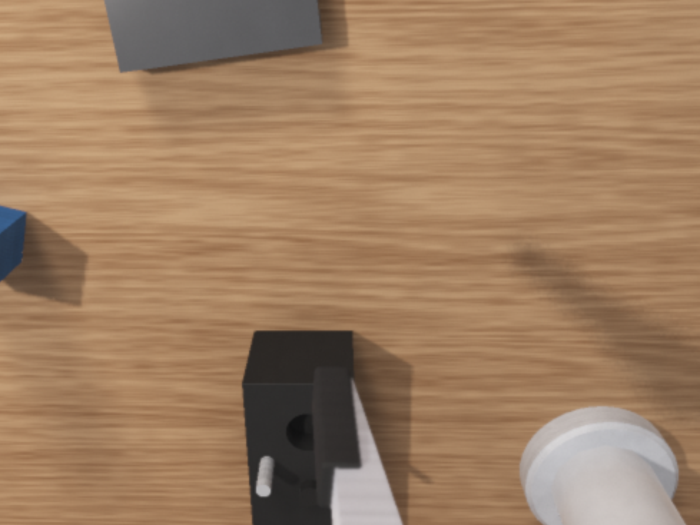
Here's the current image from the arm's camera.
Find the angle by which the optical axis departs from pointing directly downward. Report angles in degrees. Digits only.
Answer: 21
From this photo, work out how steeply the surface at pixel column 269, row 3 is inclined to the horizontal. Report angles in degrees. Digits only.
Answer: 0
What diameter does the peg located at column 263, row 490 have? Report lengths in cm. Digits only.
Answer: 0.8
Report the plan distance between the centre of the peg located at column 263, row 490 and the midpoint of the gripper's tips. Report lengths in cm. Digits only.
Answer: 18.4
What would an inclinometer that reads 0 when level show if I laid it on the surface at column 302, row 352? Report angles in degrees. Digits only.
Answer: 90
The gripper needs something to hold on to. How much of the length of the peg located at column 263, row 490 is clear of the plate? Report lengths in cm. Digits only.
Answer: 2.5
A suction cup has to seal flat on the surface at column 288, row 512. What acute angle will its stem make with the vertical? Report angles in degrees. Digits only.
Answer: 0
